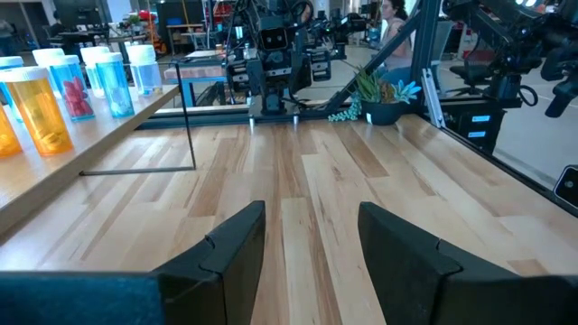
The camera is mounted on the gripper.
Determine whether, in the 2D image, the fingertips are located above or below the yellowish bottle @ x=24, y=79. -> Below
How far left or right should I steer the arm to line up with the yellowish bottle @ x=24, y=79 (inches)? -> Left by 7.6 in
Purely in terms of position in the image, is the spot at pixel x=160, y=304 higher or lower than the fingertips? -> Lower
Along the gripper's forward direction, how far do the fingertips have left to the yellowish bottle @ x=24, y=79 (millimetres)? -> 110 mm
